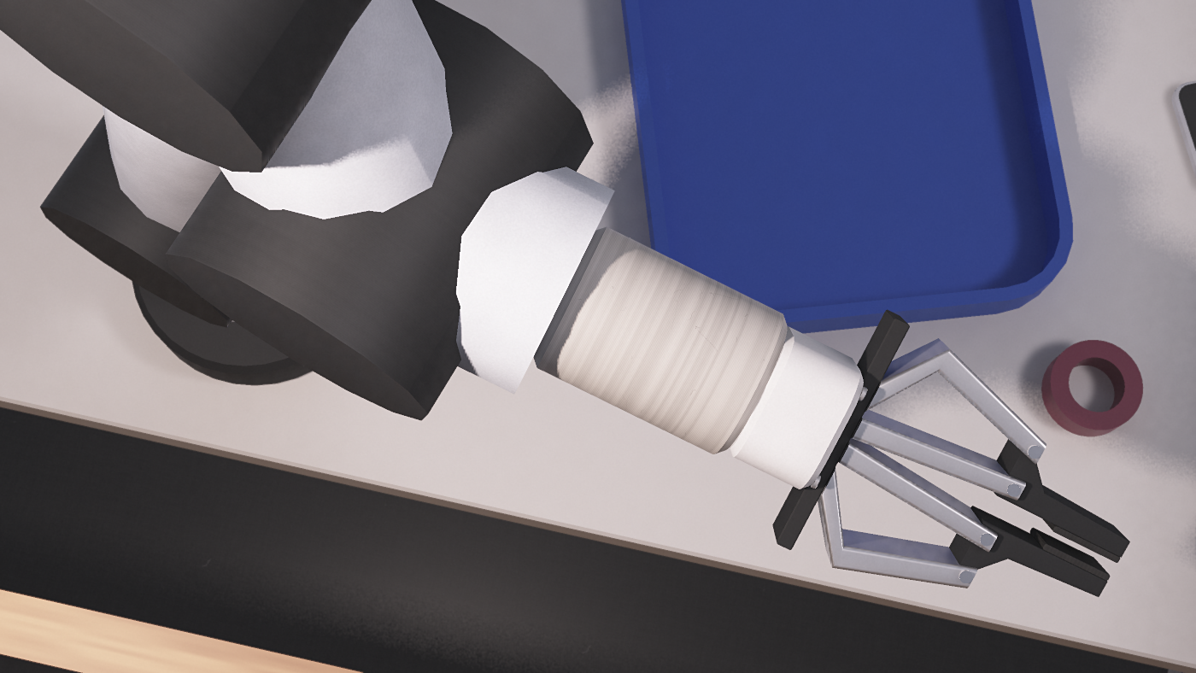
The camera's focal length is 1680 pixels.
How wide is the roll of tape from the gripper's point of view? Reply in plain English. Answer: Looks like 0.057 metres.
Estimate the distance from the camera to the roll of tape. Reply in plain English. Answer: Roughly 0.961 metres from the viewpoint.
